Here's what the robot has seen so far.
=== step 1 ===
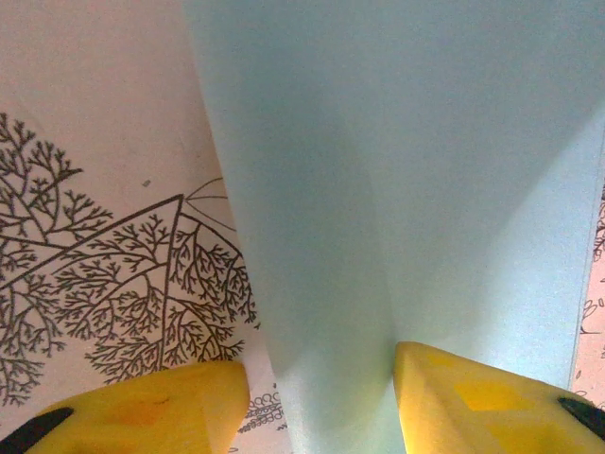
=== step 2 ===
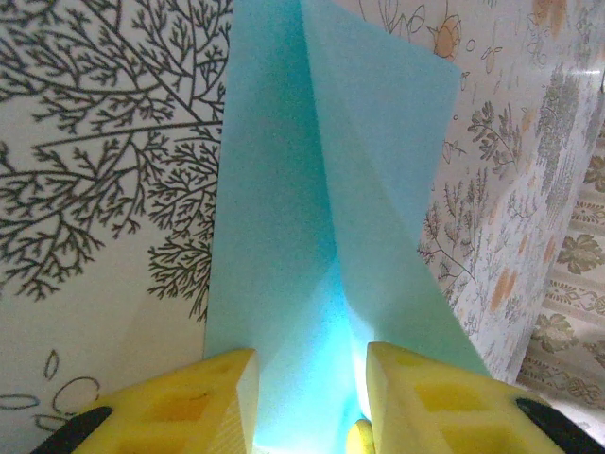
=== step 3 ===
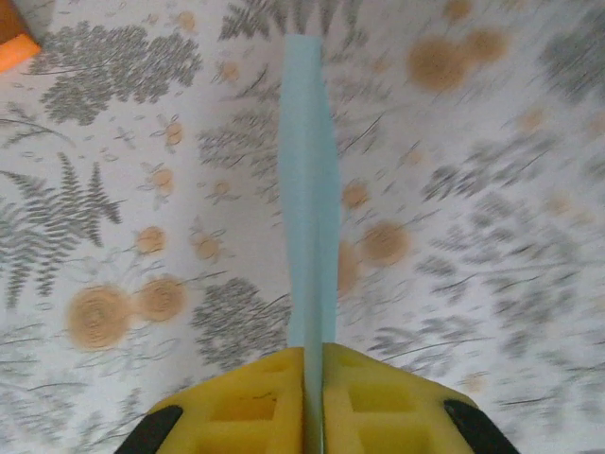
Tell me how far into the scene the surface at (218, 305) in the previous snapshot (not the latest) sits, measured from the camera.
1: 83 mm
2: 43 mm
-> 1
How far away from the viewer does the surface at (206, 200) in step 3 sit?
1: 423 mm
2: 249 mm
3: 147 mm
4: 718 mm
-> 2
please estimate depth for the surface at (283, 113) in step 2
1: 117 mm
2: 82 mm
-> 2
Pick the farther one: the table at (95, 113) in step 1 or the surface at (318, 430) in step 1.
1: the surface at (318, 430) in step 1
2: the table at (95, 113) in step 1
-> 1
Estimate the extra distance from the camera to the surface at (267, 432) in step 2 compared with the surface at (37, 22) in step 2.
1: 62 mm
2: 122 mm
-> 1
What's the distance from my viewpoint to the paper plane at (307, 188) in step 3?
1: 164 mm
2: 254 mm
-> 2
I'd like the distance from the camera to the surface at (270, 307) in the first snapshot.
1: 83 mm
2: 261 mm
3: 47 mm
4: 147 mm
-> 1
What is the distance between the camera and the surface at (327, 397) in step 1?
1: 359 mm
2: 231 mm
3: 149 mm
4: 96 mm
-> 4
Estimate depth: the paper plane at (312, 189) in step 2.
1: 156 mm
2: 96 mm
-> 2
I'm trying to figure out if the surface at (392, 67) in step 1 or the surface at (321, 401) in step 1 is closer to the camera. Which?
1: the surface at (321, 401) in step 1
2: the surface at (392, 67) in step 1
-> 2
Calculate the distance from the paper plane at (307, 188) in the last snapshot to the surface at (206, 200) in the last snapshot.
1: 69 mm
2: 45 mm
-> 1
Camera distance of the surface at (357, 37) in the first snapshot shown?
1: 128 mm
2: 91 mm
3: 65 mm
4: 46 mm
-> 3
